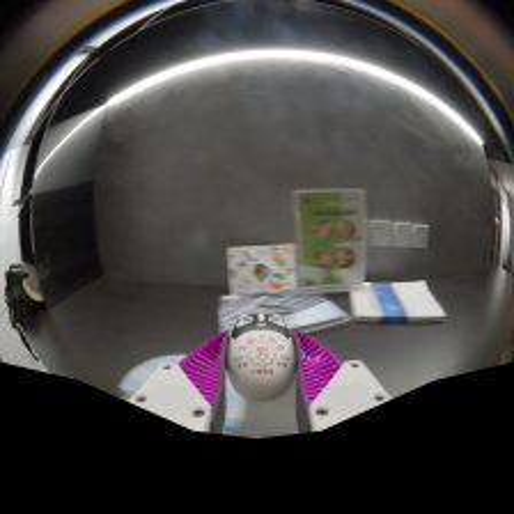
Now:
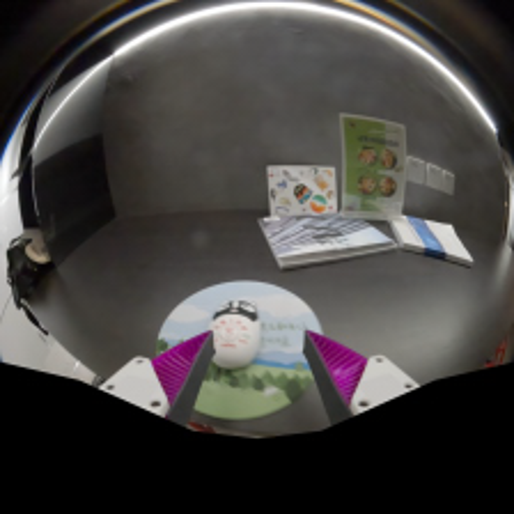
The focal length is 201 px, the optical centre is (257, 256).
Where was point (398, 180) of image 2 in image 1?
[357, 249]
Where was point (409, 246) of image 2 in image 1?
[364, 318]
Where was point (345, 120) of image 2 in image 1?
[300, 196]
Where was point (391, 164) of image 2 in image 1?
[348, 234]
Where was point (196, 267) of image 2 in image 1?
[156, 338]
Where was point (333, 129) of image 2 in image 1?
[292, 206]
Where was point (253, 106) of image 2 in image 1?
[218, 187]
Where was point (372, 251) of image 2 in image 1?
[319, 328]
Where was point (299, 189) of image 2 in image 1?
[257, 269]
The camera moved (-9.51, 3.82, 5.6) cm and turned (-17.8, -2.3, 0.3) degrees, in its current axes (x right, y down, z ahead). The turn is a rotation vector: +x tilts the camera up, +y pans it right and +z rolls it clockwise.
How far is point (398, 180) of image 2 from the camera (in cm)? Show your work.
In image 1: (357, 249)
Lens distortion: too large to triangulate
Depth: about 45.5 cm
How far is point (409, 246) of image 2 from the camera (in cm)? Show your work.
In image 1: (364, 318)
Lens distortion: too large to triangulate
Depth: about 39.1 cm
